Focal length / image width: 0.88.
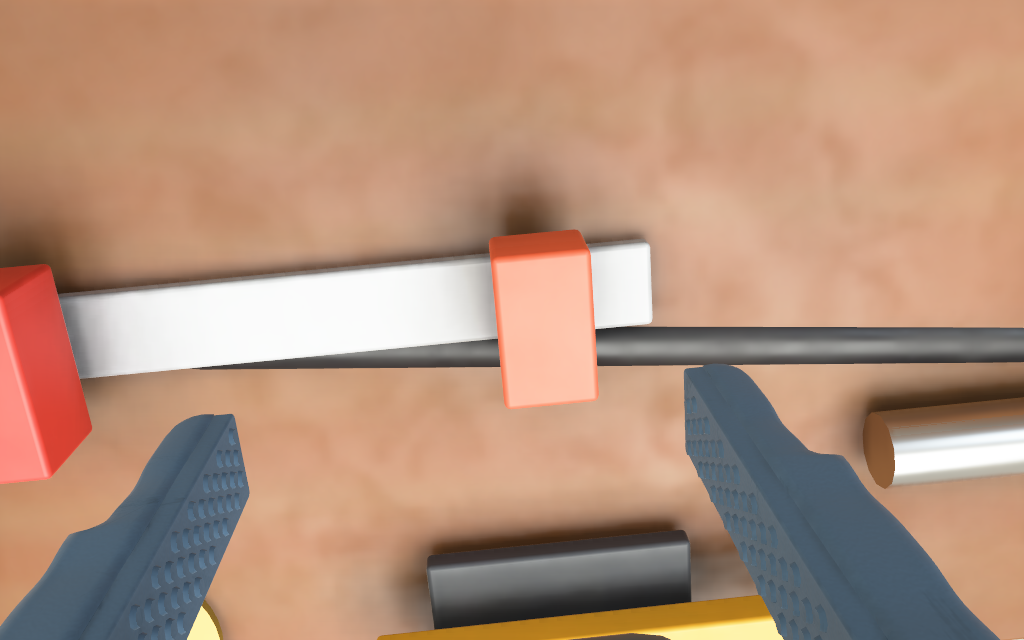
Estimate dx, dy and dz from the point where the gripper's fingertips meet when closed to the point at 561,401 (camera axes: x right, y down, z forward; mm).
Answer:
(24, 5, 119)

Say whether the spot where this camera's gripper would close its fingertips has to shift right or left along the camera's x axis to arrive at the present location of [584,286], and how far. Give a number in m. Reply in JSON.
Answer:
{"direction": "right", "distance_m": 0.030}

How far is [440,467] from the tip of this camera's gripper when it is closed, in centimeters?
18.0

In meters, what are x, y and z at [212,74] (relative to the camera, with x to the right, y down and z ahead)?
(-0.096, -0.079, 0.292)

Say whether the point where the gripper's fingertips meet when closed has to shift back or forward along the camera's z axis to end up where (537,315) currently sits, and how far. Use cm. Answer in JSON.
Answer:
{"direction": "forward", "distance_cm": 10.9}

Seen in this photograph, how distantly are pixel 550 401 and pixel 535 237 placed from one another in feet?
0.171

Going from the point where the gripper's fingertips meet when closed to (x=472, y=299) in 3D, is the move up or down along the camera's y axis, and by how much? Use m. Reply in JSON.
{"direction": "up", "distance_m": 0.028}

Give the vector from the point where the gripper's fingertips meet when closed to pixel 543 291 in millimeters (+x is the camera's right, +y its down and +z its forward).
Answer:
(18, -29, 106)

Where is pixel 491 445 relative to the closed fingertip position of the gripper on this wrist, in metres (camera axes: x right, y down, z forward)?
(0.001, 0.027, 0.173)

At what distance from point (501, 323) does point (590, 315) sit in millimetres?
27

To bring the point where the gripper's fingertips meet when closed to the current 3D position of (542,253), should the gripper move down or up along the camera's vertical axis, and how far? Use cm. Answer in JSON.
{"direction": "up", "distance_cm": 4.0}

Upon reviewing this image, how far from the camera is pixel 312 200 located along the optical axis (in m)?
0.307

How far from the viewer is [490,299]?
0.313 m

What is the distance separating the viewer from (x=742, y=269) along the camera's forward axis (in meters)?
0.323

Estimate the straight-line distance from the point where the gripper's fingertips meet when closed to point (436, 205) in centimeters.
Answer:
15.5

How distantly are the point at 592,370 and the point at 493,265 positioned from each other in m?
0.046

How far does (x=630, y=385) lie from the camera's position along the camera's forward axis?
1.100 feet

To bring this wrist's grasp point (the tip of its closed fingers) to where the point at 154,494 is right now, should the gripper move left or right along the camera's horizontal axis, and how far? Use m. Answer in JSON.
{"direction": "left", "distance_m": 0.044}

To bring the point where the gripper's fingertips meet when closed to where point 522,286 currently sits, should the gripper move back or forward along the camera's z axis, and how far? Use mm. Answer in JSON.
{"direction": "forward", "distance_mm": 105}

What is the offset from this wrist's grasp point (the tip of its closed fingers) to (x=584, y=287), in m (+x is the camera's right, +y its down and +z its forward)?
(0.031, -0.030, 0.107)
